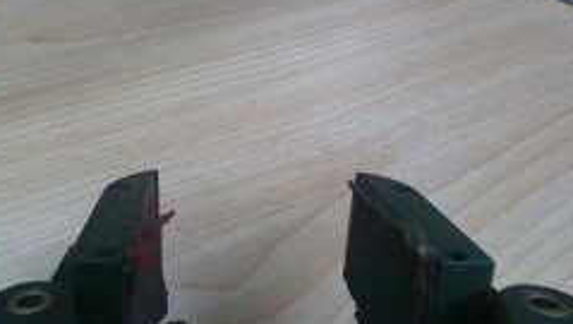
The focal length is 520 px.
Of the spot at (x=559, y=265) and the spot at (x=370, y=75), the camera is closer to the spot at (x=559, y=265).
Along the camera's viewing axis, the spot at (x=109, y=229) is 7.7 centimetres out.
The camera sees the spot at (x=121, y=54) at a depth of 17.3 centimetres.
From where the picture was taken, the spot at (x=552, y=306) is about 7.5 centimetres away.
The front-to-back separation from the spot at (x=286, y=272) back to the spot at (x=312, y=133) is 3.1 centimetres.
